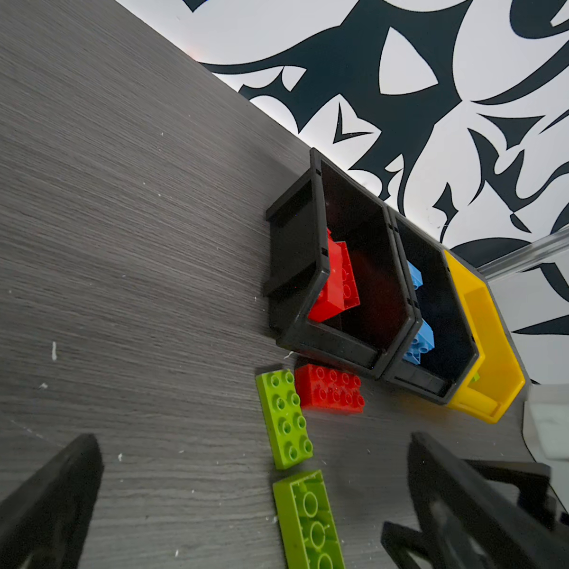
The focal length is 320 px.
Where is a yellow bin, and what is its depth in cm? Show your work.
Pixel: (483, 398)
Edge pixels: (484, 282), (486, 421)
Span in the image = √((486 - 484)² + (421 - 282)²) = 139 px
True span ≈ 18.4 cm
Depth = focal length · true span / span in the image = 320 · 18.4 / 139 = 42.4 cm
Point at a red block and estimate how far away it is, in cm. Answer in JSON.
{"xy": [325, 388], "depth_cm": 27.3}
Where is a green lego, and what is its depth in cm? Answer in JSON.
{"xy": [291, 445], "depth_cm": 23.9}
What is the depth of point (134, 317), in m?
0.218
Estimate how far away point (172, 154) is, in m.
0.312
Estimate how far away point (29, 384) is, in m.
0.168
